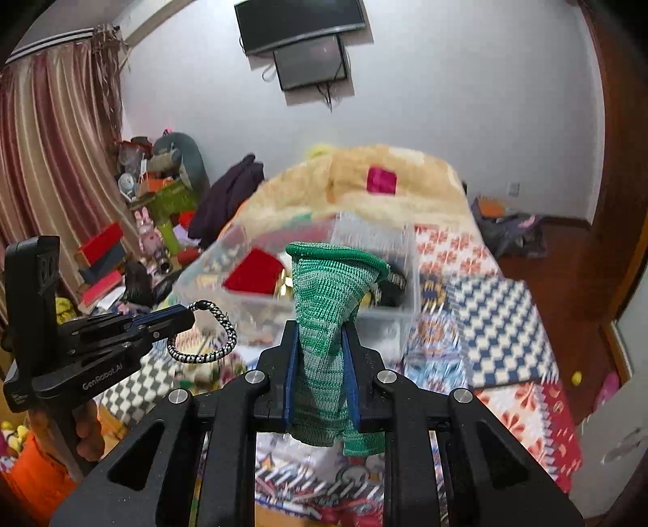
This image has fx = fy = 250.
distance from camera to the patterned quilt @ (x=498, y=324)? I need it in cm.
23.3
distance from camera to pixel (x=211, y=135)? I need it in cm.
148.5
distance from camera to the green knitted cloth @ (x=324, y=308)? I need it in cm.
10.9
